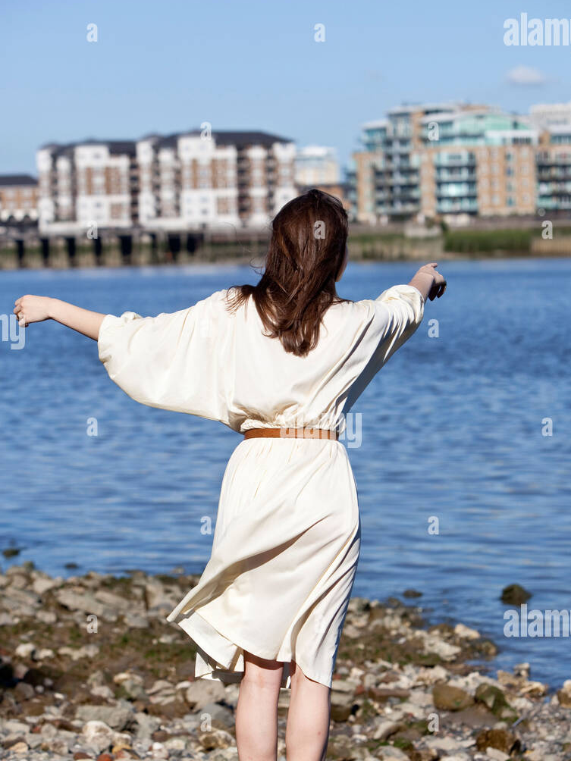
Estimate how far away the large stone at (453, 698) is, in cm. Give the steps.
Edges: (432, 693), (474, 701)
Physical size ~ 26.0 cm
Size in the image = sqrt((474 - 432)**2 + (701 - 693)**2) = 43 px
Focal length ~ 1300 px
Distance = focal length * physical size / size in the image = 1300 * 26.0 / 43 = 786.0 cm
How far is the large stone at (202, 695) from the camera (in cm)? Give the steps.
Edges: (184, 695), (224, 695)
Physical size ~ 23.7 cm
Size in the image = 224 - 184 = 40 px
Distance = focal length * physical size / size in the image = 1300 * 23.7 / 40 = 770.2 cm
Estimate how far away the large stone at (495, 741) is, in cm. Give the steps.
Edges: (476, 737), (520, 744)
Physical size ~ 24.3 cm
Size in the image = sqrt((520 - 476)**2 + (744 - 737)**2) = 45 px
Distance = focal length * physical size / size in the image = 1300 * 24.3 / 45 = 702.0 cm
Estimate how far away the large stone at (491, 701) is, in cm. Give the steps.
Edges: (475, 688), (513, 715)
Physical size ~ 27.8 cm
Size in the image = sqrt((513 - 475)**2 + (715 - 688)**2) = 47 px
Distance = focal length * physical size / size in the image = 1300 * 27.8 / 47 = 768.9 cm
